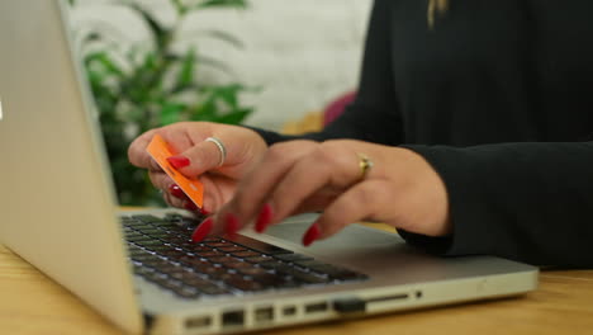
Going straight from the laptop keyboard seen at (218, 262) to the keyboard key seen at (257, 245) covers 7.2 cm.
The orange credit card seen at (172, 173) is at a depth of 79.4 cm.
